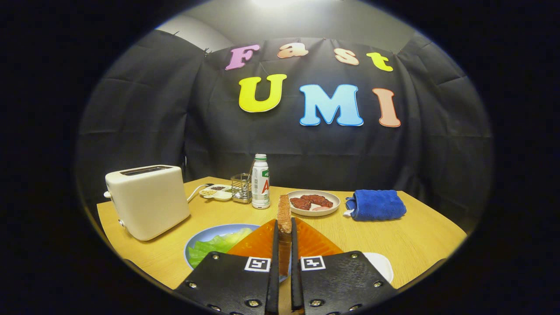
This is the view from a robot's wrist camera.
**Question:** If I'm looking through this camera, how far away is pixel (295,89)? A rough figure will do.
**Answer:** 73 centimeters

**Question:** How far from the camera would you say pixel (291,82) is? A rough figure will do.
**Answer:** 74 centimeters

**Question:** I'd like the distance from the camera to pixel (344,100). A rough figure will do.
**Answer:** 66 centimeters

